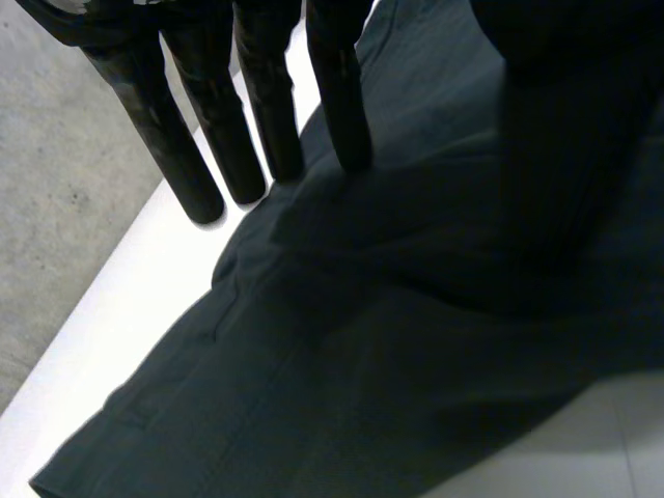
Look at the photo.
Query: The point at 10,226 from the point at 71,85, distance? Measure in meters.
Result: 0.228 meters.
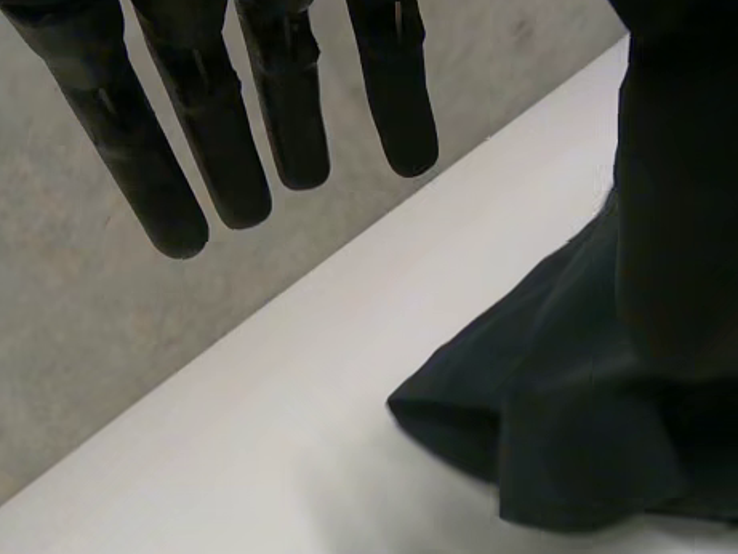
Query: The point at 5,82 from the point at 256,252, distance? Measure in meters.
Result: 0.252 meters.
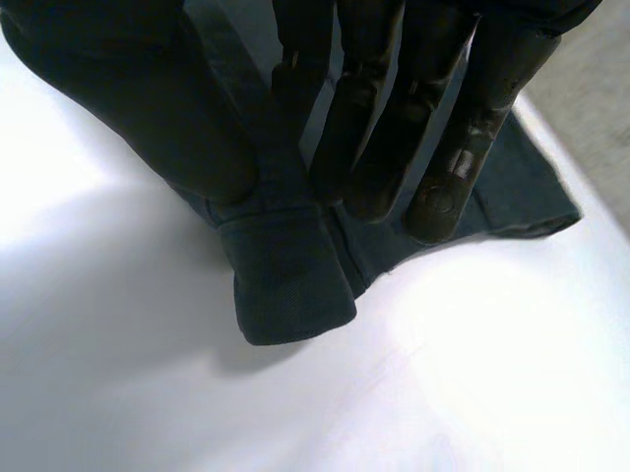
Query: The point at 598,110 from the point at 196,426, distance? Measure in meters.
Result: 0.668 meters.
